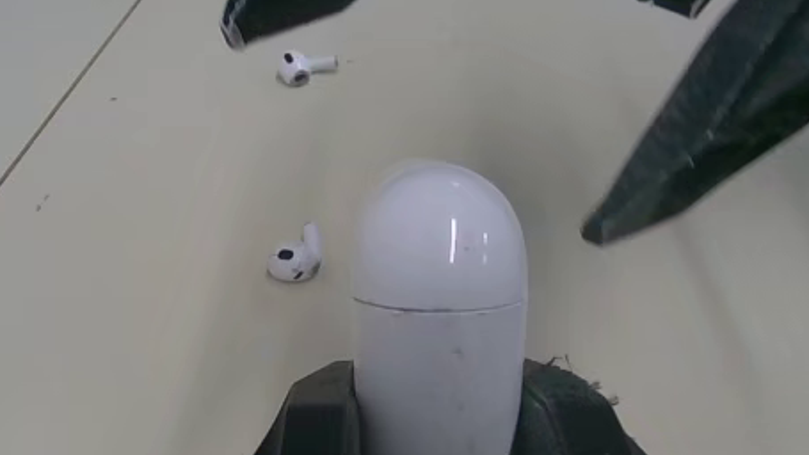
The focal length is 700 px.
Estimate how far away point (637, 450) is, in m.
0.070
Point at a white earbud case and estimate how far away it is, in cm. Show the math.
Pixel: (440, 343)
Endpoints: (356, 343), (523, 343)
Apparent size = 523 − 356 = 167 px
Real size ≈ 1.9 cm
Depth = focal length × real size ÷ apparent size = 700 × 1.9 ÷ 167 = 8.0 cm
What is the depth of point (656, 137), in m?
0.089
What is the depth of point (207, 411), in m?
0.213
